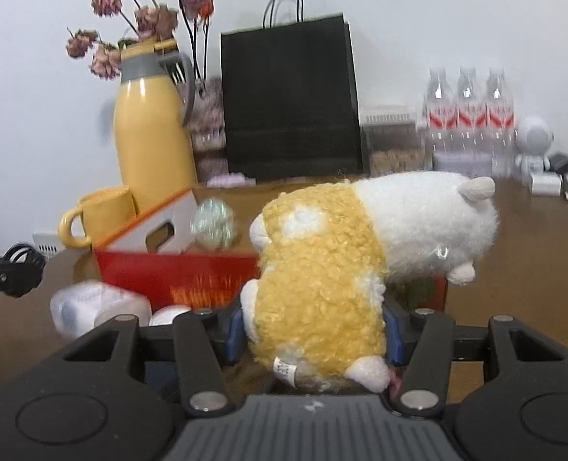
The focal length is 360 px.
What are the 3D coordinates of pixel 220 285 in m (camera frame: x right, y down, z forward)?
(-0.053, 0.046, 0.295)

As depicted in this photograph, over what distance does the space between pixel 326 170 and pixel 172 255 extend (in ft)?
1.33

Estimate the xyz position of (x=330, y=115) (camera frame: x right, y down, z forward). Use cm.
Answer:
(7.9, -20.0, 60.2)

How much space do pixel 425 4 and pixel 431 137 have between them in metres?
0.27

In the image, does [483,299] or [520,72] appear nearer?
[483,299]

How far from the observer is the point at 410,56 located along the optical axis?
2.025 ft

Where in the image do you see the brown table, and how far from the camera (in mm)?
(558,262), 309 mm

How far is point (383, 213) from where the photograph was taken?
0.13m

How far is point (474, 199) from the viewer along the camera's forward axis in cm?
13.3

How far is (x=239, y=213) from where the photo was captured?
515 millimetres

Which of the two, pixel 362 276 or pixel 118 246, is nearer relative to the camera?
pixel 362 276

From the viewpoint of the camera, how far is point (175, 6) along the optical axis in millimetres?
703

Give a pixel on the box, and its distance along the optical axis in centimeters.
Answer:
(182, 276), 30.1 centimeters

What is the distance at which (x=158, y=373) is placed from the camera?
0.18 m

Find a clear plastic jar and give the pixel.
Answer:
(94,308)

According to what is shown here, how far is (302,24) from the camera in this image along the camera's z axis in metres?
0.56

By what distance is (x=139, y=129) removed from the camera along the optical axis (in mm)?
539

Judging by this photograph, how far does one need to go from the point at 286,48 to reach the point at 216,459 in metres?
0.65

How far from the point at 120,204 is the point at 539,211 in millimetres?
638
